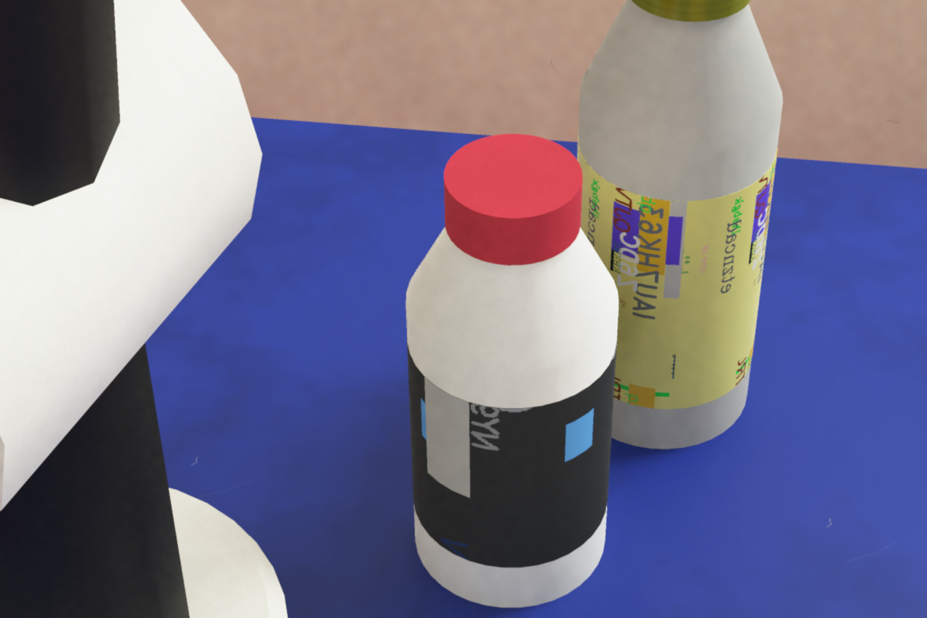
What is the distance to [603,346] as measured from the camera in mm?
429

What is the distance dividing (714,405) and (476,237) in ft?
0.404

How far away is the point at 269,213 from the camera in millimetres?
590

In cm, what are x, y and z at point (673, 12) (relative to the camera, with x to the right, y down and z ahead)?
(4.8, -6.7, 43.4)

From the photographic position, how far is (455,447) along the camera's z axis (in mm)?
440

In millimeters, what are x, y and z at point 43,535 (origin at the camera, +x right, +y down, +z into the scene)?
(-79, 43, 361)

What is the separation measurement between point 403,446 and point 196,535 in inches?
3.34

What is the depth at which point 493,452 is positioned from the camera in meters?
0.436

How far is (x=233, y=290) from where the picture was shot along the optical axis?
56.3 cm

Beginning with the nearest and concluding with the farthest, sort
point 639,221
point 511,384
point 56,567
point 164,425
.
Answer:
point 56,567
point 511,384
point 639,221
point 164,425

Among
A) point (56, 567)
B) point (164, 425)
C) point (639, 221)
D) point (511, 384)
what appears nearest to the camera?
point (56, 567)

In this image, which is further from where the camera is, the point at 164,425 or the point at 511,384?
the point at 164,425

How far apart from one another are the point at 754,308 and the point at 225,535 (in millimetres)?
151

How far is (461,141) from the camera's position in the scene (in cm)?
61.7

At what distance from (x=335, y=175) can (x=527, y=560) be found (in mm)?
185

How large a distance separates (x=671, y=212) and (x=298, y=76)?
1.372 ft

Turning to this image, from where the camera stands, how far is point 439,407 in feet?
1.428

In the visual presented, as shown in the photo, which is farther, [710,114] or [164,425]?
[164,425]

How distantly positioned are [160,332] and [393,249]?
0.075 meters

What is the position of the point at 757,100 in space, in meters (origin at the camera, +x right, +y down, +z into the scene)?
(0.069, -0.049, 0.450)

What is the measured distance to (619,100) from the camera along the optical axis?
1.476 ft

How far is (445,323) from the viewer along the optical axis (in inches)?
16.60

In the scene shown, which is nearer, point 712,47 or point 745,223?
point 712,47
